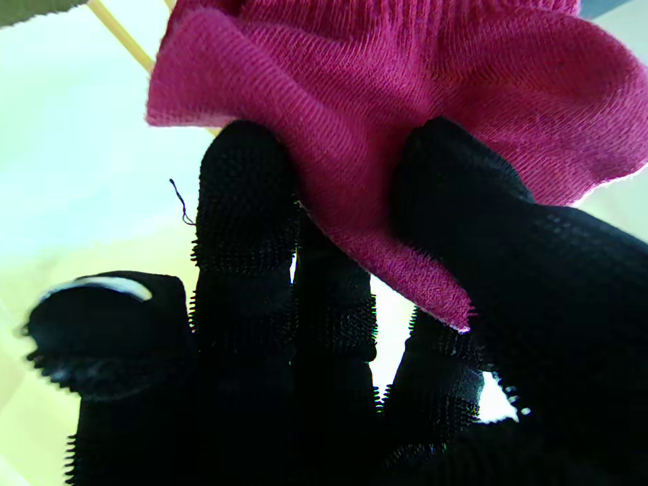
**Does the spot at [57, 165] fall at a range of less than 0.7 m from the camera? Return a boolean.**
true

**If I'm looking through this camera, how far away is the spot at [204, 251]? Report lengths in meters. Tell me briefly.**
The spot at [204, 251] sits 0.089 m from the camera.

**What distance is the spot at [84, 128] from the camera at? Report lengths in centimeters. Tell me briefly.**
The camera is separated from the spot at [84, 128] by 32.4 cm.

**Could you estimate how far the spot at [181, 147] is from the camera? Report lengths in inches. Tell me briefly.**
The spot at [181, 147] is at a depth of 14.0 in.

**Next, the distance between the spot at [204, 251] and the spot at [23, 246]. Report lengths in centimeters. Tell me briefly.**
Straight-line distance, the spot at [204, 251] to the spot at [23, 246]: 29.9 cm.

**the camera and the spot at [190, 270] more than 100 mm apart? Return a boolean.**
true

